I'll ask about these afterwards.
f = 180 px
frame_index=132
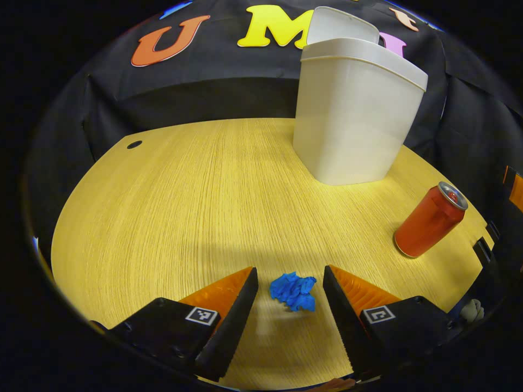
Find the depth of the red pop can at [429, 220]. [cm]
11.4 cm

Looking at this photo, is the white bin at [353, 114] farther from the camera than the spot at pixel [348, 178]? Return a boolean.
False

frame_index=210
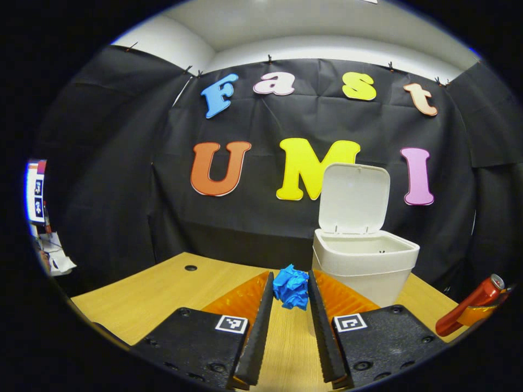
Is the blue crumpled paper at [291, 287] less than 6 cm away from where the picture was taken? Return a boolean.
False

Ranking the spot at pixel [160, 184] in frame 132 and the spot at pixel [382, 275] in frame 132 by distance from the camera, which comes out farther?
The spot at pixel [160, 184] in frame 132

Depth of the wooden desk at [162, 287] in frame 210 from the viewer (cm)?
42.9 cm

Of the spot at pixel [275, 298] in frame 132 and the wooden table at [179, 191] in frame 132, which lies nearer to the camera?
The spot at pixel [275, 298] in frame 132

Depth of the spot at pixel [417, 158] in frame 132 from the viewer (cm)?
38.7 cm

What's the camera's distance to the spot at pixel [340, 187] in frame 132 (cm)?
25.9 cm

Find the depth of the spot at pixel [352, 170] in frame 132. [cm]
23.9 cm

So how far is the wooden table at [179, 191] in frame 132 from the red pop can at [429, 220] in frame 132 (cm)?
33.3 cm

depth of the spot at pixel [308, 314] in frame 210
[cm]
34.8 cm

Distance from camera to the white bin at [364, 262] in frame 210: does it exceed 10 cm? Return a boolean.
True

